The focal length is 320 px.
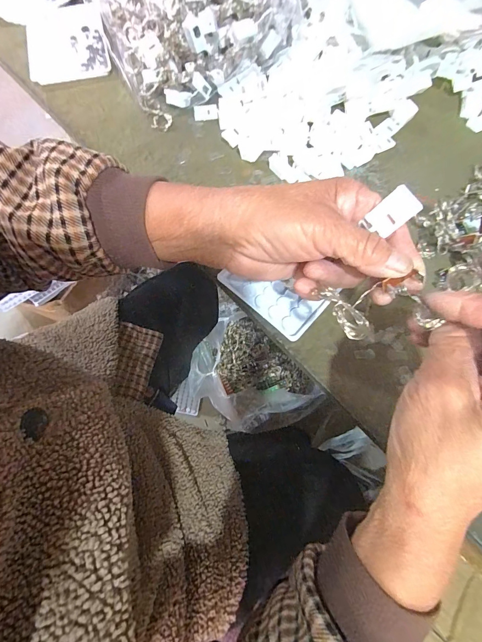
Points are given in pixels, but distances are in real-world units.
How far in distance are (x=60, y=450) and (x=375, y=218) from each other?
252 millimetres

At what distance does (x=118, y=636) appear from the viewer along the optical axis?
0.15 metres

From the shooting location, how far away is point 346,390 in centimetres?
26.9

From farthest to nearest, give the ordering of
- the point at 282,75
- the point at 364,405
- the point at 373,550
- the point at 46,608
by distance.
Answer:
the point at 282,75 > the point at 364,405 > the point at 373,550 > the point at 46,608

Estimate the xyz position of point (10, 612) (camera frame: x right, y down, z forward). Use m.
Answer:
(-0.111, 0.140, 0.152)

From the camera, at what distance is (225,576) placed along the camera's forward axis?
346 mm

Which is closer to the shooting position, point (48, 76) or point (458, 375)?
point (458, 375)

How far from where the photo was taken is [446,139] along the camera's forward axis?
360mm

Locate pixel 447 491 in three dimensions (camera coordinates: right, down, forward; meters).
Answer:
(0.098, 0.080, 0.149)

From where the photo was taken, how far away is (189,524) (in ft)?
1.16

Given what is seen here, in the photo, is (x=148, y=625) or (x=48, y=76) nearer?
(x=148, y=625)

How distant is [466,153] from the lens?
1.158 ft

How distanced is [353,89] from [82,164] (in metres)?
0.32

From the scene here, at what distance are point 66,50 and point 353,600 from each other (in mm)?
612

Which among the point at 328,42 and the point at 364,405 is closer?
the point at 364,405

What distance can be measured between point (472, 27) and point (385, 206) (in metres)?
0.37

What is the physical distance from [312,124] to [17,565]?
0.43m

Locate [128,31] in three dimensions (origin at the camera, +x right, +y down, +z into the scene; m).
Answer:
(-0.132, -0.340, 0.372)

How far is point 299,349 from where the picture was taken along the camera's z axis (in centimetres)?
28.1

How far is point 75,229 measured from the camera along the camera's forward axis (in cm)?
20.8

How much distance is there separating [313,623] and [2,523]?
17.5 centimetres

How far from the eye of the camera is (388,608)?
16.5 cm

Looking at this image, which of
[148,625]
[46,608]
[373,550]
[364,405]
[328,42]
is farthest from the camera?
[328,42]
